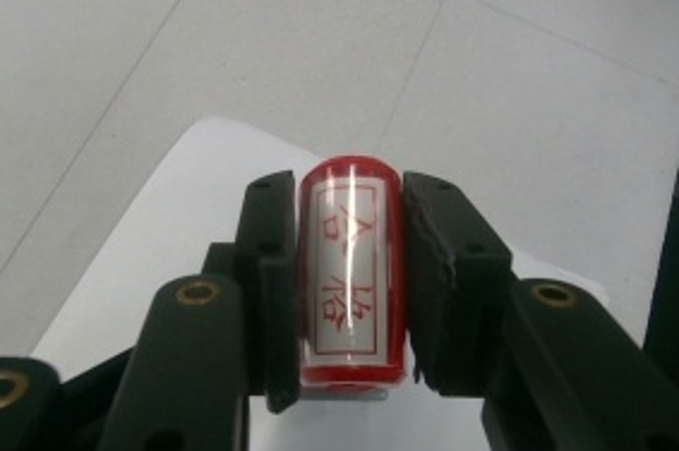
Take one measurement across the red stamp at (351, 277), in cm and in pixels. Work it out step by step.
True span ≈ 4.9 cm
Edge pixels: (351, 157), (351, 394)
Apparent span = 394 − 157 = 237 px
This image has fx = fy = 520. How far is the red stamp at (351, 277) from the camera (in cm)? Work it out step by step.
Depth = focal length × true span / apparent span = 520 × 4.9 / 237 = 10.8 cm
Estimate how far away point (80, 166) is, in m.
0.173
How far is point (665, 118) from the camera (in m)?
0.203
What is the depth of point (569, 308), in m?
0.077
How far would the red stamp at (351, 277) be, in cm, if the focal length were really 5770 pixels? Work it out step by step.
Depth = focal length × true span / apparent span = 5770 × 4.9 / 237 = 119.3 cm
